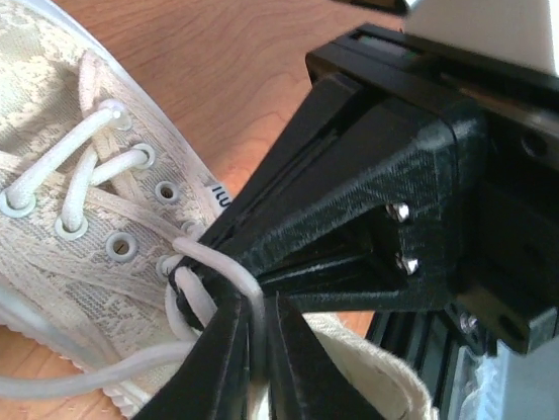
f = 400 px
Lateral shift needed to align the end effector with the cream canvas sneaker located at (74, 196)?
5.3 centimeters left to line up with the cream canvas sneaker located at (74, 196).
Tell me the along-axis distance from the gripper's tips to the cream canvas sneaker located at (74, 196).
The cream canvas sneaker located at (74, 196): 2.7 centimeters.
